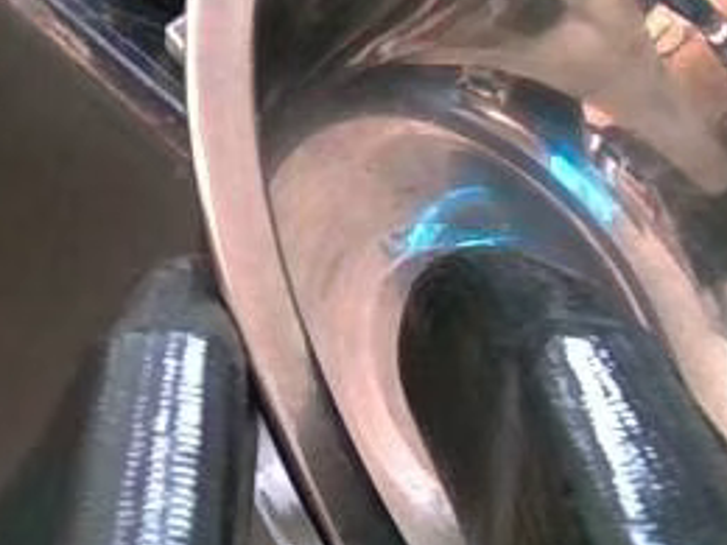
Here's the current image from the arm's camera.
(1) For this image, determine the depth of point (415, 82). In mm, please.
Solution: 164 mm
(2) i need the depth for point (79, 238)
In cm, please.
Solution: 41.7 cm
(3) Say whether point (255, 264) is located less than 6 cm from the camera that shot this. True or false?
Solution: false
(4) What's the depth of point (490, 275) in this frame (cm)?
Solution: 8.9 cm
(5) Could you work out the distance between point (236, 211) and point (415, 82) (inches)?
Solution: 3.2 in
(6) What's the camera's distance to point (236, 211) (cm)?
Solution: 8.9 cm
